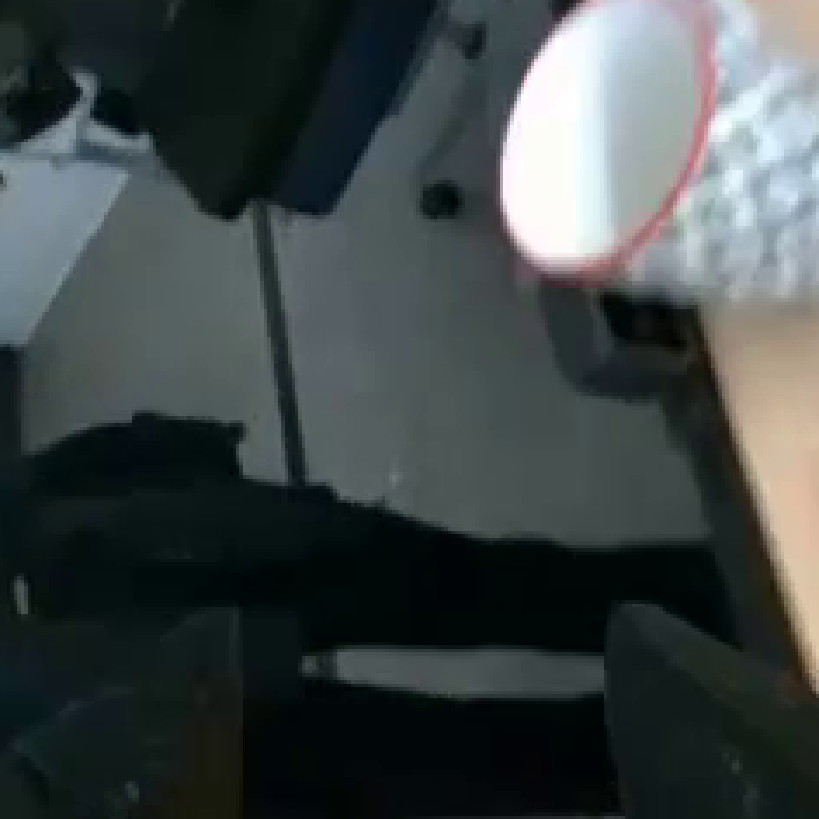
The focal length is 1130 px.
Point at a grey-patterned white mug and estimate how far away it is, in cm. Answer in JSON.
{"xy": [695, 168], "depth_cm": 29.6}
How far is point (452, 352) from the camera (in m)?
1.83
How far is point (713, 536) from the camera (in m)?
0.40
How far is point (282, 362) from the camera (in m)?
2.32
